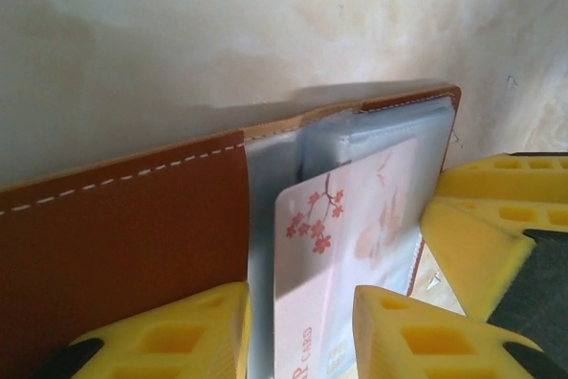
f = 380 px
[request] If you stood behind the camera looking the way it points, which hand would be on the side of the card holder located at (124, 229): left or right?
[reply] left
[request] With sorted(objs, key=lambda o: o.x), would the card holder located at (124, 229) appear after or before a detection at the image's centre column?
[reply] before
